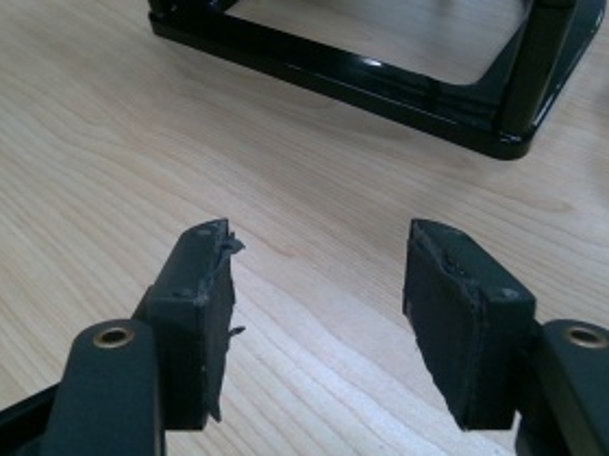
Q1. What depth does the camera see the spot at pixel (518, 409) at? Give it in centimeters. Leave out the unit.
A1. 7.4

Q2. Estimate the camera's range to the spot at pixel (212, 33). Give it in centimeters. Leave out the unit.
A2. 31.2

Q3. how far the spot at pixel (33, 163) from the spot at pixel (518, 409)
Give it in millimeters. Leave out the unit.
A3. 284

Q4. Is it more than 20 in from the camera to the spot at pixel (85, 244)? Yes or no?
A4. No.

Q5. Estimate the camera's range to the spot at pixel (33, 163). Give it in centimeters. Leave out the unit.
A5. 27.1

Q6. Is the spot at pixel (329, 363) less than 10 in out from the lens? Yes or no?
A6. Yes.

